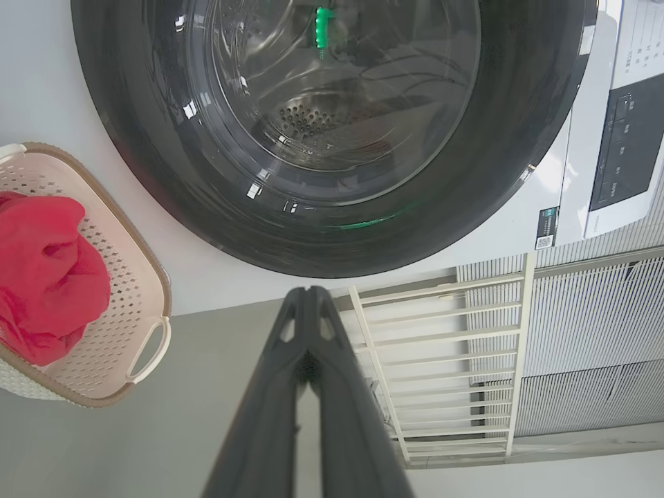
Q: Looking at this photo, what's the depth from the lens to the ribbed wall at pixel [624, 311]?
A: 1.774 meters.
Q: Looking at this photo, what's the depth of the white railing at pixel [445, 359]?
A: 1.892 meters.
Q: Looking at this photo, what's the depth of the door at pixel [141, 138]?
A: 0.375 meters.
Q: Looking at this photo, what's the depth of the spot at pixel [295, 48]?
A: 0.404 meters.
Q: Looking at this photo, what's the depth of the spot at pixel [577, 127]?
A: 0.386 meters.
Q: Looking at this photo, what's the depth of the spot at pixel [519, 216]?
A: 0.446 meters.
